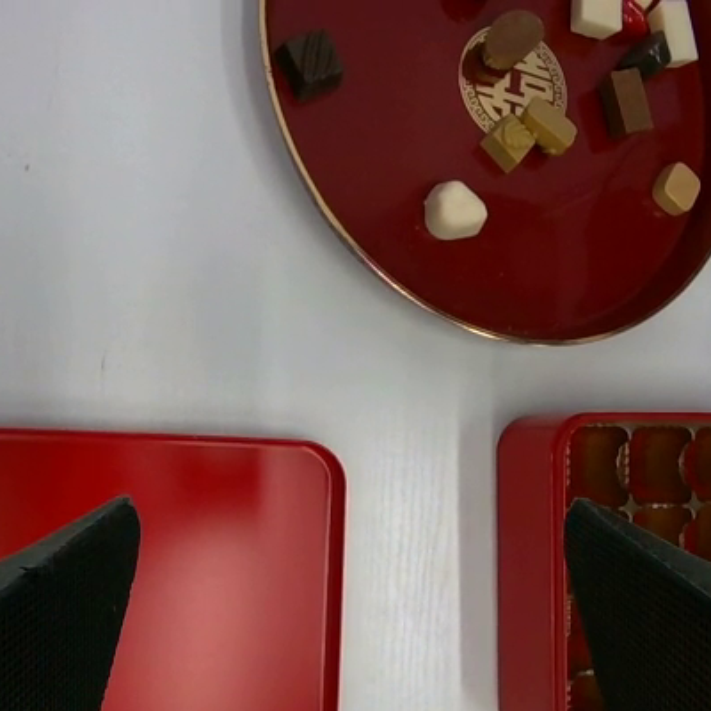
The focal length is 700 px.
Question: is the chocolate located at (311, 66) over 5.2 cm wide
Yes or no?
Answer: no

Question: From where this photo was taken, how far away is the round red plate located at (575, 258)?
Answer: 40.3 cm

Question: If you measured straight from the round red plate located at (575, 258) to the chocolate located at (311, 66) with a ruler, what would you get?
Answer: 17.9 cm

